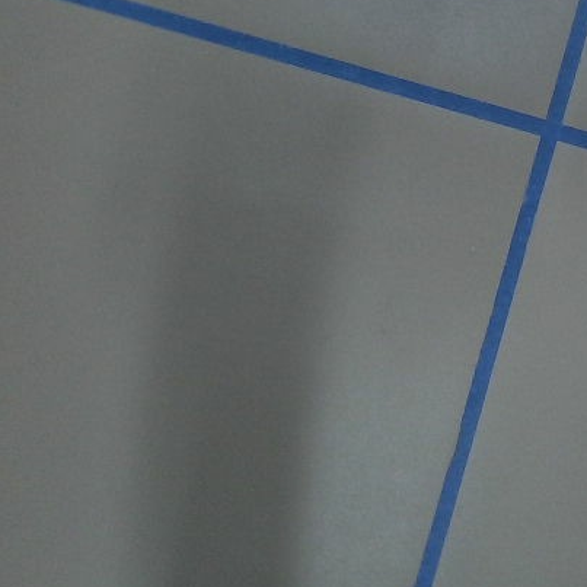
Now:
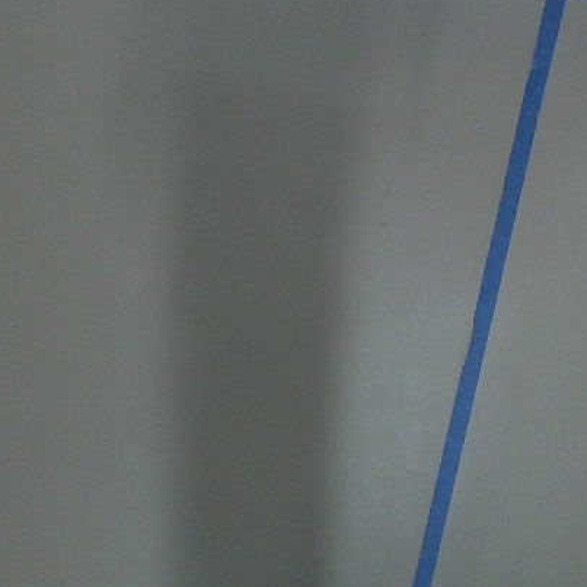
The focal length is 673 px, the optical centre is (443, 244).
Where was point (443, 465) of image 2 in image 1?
[425, 563]
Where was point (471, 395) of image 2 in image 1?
[455, 496]
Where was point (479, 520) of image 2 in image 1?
out of view
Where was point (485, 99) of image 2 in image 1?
[482, 225]
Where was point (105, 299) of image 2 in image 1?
[115, 390]
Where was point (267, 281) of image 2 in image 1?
[271, 380]
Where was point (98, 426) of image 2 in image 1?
[93, 514]
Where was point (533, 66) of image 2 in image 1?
[525, 199]
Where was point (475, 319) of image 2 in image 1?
[463, 424]
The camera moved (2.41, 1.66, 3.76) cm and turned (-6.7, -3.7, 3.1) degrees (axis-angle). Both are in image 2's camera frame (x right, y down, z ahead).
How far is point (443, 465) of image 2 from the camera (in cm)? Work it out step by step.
Match in image 1: (425, 563)
Lens distortion: small
Without the rotation = (425, 563) rotated by (6.7, 3.7, -3.1) degrees = (483, 471)
Shift in x = 483 - 443 = 40 px
Pixels from centre = 483 - 443 = 40 px
Depth = (focal length * move right - pixels from centre * move ahead) / shift = (673 * 2.41 - 40 * 3.76) / 40 = (1621.93 - 150.4) / 40 = 1471.53 / 40 = 36.8 cm
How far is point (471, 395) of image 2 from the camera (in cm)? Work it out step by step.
Match in image 1: (455, 496)
Lens distortion: small
Without the rotation = (455, 496) rotated by (6.7, 3.7, -3.1) degrees = (509, 408)
Shift in x = 509 - 471 = 38 px
Pixels from centre = 509 - 443 = 66 px
Depth = (focal length * move right - pixels from centre * move ahead) / shift = (673 * 2.41 - 66 * 3.76) / 38 = (1621.93 - 248.16) / 38 = 1373.77 / 38 = 36.2 cm
